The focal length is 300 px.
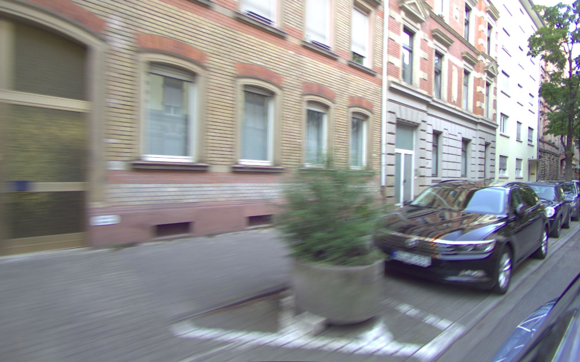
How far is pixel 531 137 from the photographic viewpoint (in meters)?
26.0

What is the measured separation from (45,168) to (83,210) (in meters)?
0.84

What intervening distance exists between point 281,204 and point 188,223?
3.51m

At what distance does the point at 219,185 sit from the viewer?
6602 mm

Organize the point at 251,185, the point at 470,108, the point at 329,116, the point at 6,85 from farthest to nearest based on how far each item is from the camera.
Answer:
the point at 470,108, the point at 329,116, the point at 251,185, the point at 6,85

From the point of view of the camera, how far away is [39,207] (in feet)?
15.4

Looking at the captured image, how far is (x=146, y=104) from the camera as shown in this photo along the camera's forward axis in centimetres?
613

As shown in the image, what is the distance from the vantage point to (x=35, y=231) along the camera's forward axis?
4.71 metres

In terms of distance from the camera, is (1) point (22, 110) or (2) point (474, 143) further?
(2) point (474, 143)

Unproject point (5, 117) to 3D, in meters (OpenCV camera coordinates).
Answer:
(-4.18, -0.86, 4.47)

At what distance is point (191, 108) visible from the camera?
6332mm

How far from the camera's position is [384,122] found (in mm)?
10659

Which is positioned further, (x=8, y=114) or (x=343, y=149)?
(x=343, y=149)

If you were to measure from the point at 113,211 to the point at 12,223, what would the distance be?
132 cm

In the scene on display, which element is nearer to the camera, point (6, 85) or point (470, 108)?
point (6, 85)

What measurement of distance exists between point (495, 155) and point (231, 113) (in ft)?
60.8

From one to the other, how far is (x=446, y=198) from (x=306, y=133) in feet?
14.2

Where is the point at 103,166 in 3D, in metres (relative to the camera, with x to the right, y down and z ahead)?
(-3.11, -0.19, 5.11)

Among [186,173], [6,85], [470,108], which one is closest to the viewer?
[6,85]

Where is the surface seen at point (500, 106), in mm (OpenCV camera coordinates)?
(14174, -4529, 19795)

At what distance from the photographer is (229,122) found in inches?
265

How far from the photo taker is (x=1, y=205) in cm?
445

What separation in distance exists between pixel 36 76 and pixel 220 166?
336 centimetres
